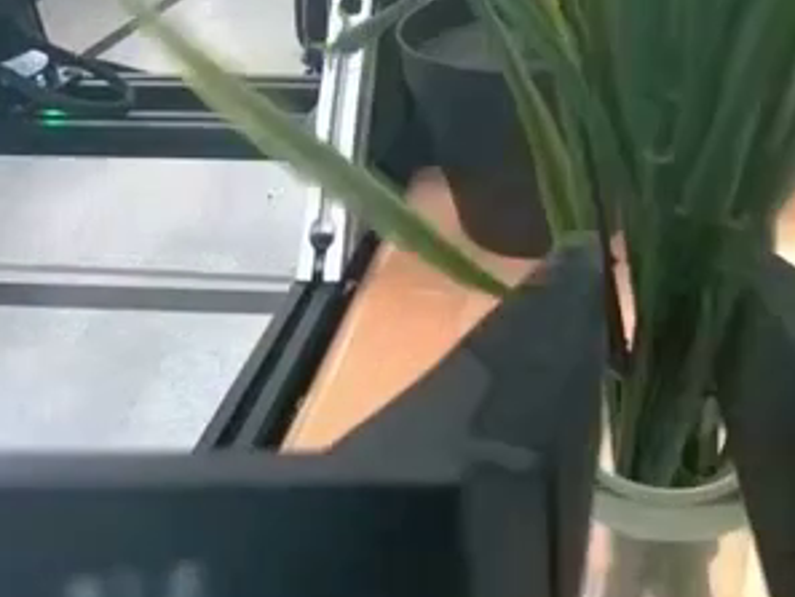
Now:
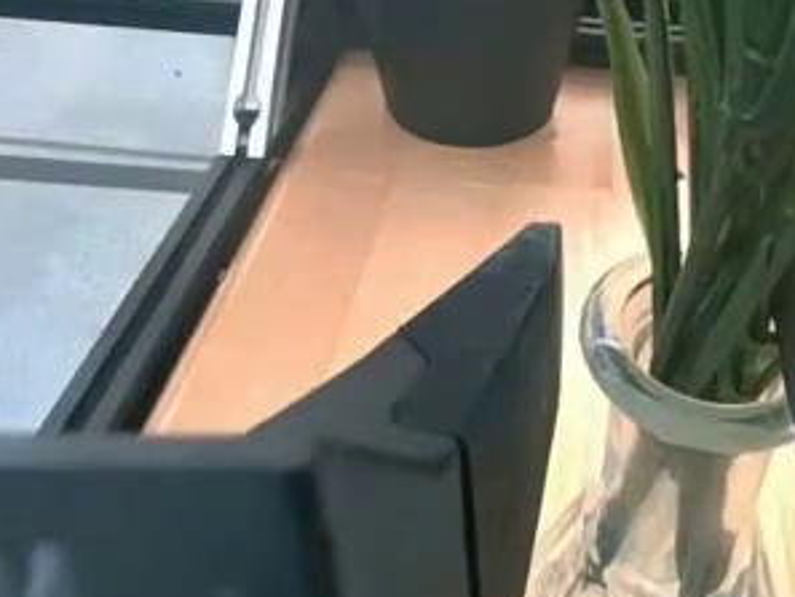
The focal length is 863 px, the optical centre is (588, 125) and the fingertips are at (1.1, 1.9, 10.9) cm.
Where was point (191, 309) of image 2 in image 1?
[274, 429]
